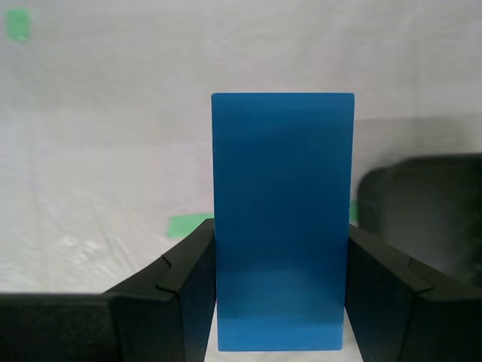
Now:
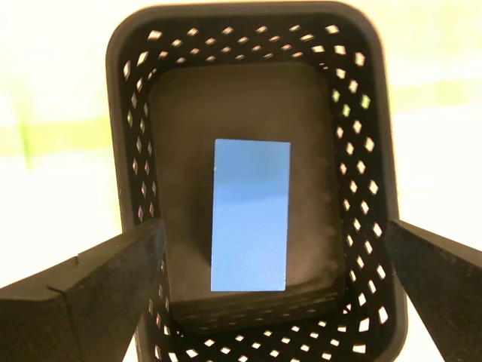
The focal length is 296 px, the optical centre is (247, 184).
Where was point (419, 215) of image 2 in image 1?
out of view
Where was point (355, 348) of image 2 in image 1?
out of view
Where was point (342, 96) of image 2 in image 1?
out of view
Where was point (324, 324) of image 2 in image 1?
out of view
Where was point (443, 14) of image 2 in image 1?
out of view
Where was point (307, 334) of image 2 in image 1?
out of view
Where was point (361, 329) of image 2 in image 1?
out of view
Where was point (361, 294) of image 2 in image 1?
out of view
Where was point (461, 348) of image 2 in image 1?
on the gripper
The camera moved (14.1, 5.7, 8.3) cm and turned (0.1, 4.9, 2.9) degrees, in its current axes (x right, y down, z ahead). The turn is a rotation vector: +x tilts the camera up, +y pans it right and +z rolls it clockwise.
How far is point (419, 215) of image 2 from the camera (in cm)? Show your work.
Match in image 1: out of view, so can't triangulate
Depth by eye: about 21.9 cm
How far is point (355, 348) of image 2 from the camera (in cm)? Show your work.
Match in image 1: out of view, so can't triangulate
Depth by eye: about 16.8 cm
